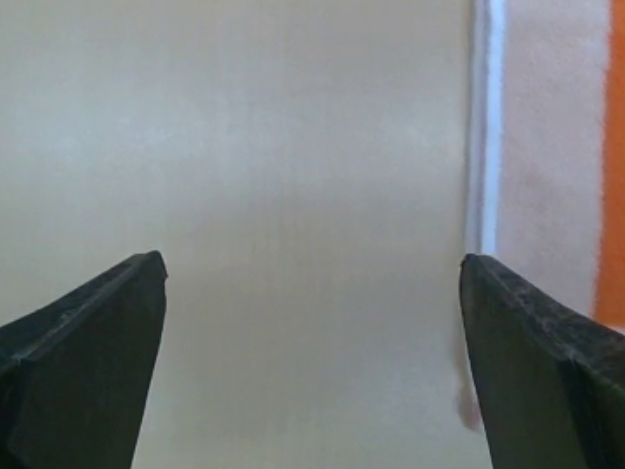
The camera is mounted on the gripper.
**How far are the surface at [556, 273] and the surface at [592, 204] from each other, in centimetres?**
3.3 cm

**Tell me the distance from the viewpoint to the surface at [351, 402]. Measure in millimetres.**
277 mm

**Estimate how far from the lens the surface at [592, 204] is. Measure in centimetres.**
27.8 cm

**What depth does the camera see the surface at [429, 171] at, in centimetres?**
27.4 cm

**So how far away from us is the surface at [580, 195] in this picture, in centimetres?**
27.8 cm

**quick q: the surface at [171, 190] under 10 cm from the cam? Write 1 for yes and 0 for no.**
0

